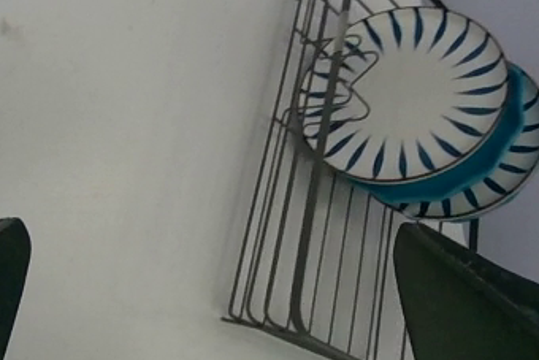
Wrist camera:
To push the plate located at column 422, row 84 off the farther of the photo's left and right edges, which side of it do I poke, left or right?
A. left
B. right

B.

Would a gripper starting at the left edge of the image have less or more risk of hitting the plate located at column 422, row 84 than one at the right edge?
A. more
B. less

B.

